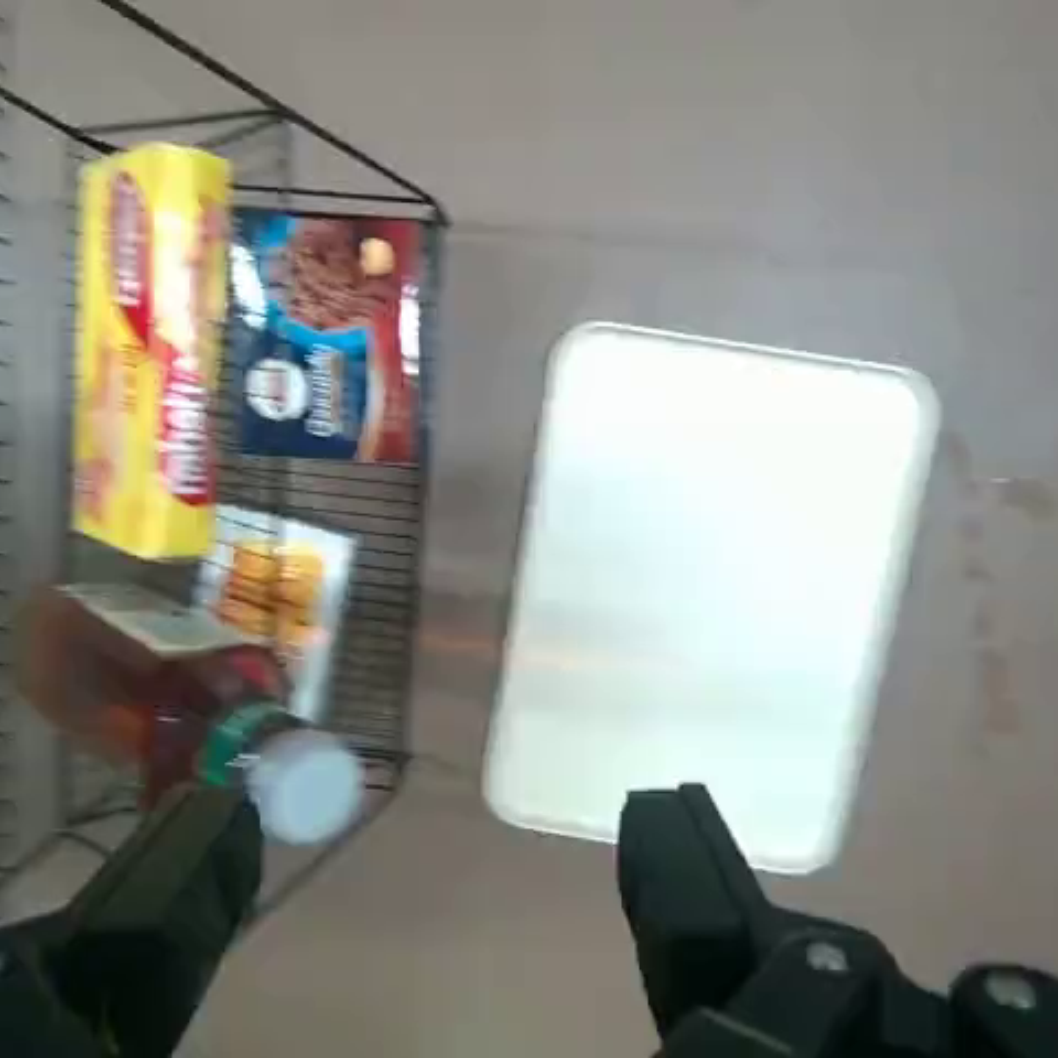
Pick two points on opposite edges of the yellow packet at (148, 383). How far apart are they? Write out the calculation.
Physical span ≈ 19.4 cm
Opposite edges: (143, 556), (157, 144)
Span in the image = sqrt((157 - 143)^2 + (556 - 144)^2) = 412 px
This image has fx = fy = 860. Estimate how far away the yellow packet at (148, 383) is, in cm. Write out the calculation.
Distance from the camera = focal length * physical span / span in the image = 860 * 19.4 / 412 = 40.5 cm
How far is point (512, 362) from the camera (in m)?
0.61
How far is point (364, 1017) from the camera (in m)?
0.69
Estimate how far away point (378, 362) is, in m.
0.55
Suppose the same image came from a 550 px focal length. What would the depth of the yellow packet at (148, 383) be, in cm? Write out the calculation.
Distance from the camera = focal length * physical span / span in the image = 550 * 19.4 / 412 = 25.9 cm
